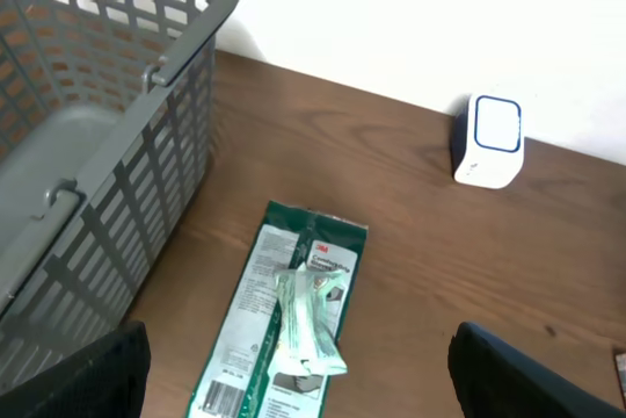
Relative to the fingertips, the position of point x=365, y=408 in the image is lower.
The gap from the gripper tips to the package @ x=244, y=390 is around 34.3 cm.
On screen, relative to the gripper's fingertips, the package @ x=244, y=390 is lower.
